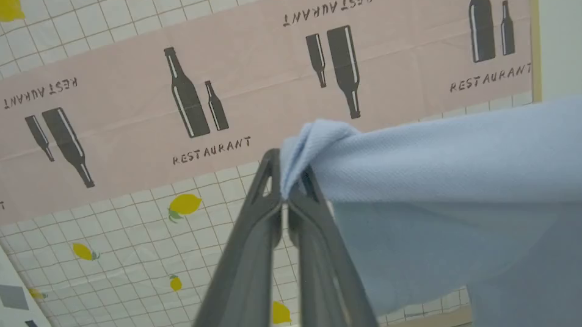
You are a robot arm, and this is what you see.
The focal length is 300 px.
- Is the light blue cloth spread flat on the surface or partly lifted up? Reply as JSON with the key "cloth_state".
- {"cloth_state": "partly lifted up"}
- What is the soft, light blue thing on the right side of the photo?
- It is a piece of cloth.
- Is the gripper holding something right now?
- Yes, the gripper is pinching a piece of light blue cloth.
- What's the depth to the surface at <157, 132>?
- 585 millimeters
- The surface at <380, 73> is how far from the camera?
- 582 millimeters
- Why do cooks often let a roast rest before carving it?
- Resting helps the meat hold on to its juices, so less runs out when it is cut.
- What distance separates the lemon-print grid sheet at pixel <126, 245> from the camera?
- 679 millimeters
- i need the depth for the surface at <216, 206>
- 660 millimeters
